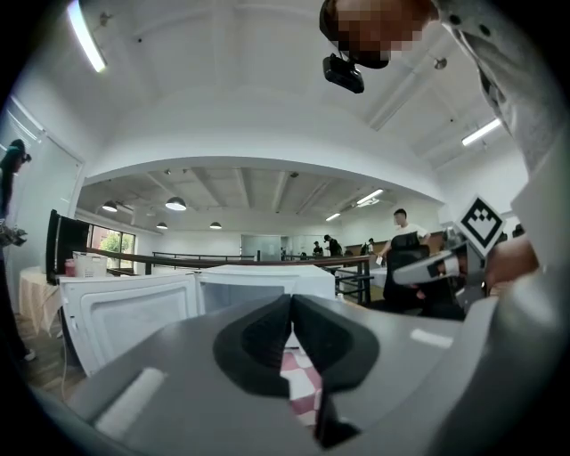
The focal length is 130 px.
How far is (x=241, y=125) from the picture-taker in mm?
1490

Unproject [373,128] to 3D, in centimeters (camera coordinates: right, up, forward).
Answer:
(174.8, 200.2, 206.1)

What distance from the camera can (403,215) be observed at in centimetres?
181.1

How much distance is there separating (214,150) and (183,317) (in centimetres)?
168.4

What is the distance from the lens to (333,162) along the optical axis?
1.65m

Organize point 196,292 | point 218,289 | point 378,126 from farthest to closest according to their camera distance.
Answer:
point 378,126
point 218,289
point 196,292

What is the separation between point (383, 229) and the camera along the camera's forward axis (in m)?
4.58

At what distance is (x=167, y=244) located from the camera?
4648mm

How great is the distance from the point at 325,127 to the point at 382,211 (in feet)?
14.64

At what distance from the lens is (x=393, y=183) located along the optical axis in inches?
73.66

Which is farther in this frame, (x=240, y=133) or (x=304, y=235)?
(x=304, y=235)

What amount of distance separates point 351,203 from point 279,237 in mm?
3243

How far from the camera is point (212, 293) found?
1.522 ft

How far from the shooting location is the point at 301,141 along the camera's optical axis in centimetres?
161.8

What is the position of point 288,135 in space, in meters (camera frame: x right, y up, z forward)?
(0.018, 1.234, 1.593)

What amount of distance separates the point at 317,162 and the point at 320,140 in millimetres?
435

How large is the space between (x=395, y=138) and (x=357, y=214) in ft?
12.35

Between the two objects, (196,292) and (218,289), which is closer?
(196,292)

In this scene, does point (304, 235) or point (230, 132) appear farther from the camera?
point (304, 235)

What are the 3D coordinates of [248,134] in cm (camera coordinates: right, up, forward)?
(-48.3, 118.9, 148.3)

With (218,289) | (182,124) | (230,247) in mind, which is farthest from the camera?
(230,247)

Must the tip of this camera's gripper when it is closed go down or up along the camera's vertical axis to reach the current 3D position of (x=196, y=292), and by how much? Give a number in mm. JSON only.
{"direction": "down", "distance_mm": 159}

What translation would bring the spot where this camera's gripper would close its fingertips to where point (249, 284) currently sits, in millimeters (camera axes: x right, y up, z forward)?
(-120, -119, 273)

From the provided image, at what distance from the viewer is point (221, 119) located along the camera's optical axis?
4.755 feet

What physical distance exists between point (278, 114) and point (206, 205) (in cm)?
491.7

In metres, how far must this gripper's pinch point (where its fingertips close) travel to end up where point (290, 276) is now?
0.29

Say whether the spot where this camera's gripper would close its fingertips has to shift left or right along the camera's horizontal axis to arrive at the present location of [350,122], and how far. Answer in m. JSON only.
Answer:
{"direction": "right", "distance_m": 1.141}
